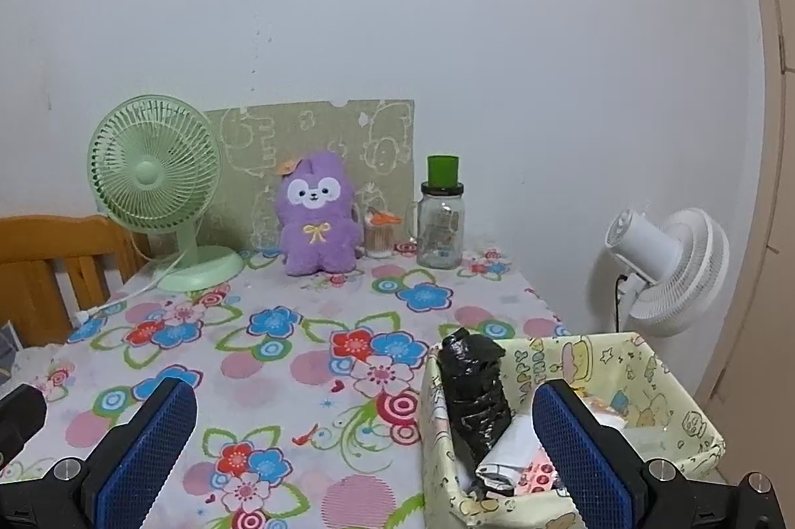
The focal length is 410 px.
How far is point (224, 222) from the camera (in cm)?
78.3
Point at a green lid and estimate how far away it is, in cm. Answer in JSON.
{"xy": [442, 170], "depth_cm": 63.0}
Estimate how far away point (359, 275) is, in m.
0.673
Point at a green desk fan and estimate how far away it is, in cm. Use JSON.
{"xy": [156, 185], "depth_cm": 52.0}
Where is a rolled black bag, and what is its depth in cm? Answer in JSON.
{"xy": [476, 399], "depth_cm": 27.1}
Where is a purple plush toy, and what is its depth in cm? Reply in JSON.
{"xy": [315, 216], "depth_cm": 66.4}
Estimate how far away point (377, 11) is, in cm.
64.0
